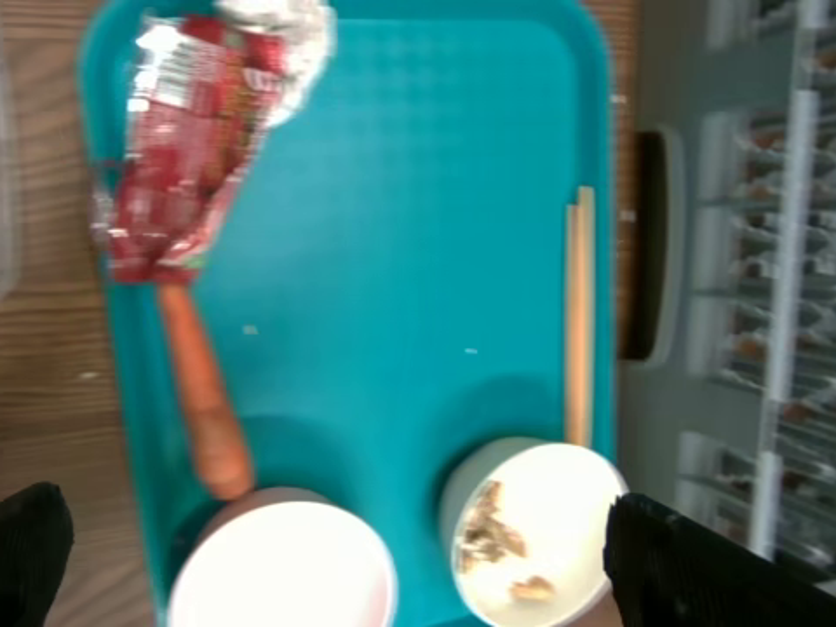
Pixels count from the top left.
> Turning the camera which way, left or right, would succeed in moving the bowl at pixel column 289, row 566 toward the centre of the frame?
left
> With pixel x increasing to the right, is the red wrapper's x-coordinate minus the image centre's x positive or negative?
negative
